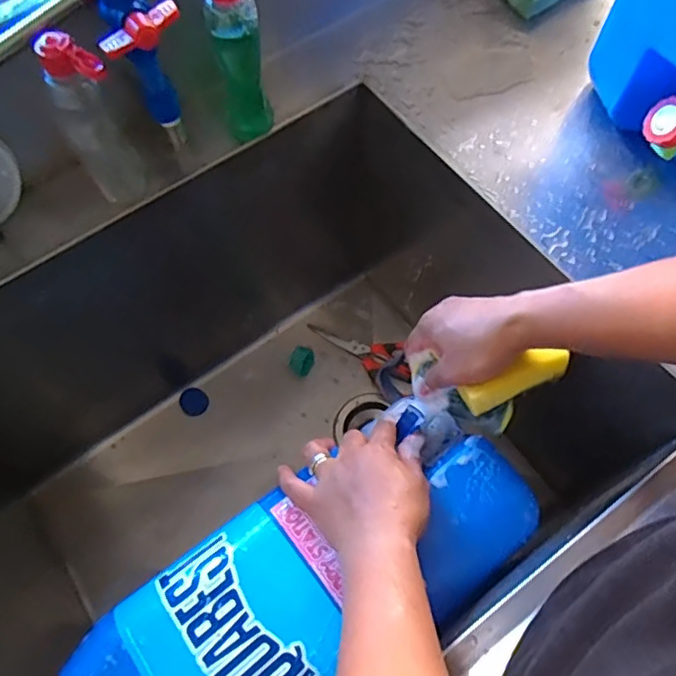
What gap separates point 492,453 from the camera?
498 mm

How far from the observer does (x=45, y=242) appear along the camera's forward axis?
59.1 centimetres

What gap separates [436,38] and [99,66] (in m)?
0.380

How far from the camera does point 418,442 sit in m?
0.502

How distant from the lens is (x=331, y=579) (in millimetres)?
438

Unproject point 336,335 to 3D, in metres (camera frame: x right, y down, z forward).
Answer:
(-0.002, -0.004, 0.912)

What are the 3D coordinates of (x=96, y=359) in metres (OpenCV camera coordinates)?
(-0.350, 0.031, 0.832)

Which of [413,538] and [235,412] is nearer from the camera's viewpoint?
[413,538]

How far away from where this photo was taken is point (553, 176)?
1.800ft

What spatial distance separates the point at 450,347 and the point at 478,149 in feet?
0.739

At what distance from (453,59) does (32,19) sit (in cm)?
40.9

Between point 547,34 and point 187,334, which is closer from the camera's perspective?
point 547,34

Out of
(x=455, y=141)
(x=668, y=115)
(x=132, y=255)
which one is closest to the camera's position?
(x=668, y=115)

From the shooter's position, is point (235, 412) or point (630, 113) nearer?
point (630, 113)

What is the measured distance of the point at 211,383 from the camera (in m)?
0.877

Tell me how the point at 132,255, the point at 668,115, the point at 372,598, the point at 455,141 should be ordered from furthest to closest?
the point at 132,255 > the point at 455,141 > the point at 668,115 > the point at 372,598

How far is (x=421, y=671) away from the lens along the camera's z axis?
0.305 meters

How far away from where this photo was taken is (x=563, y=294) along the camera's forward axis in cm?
41.1

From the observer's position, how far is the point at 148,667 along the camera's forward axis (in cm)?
41.2

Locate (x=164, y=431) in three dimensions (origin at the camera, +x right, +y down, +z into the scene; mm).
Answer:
(-256, 137, 848)

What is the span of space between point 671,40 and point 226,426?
27.11 inches

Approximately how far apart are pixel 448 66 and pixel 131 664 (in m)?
0.626

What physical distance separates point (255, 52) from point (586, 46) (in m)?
0.369
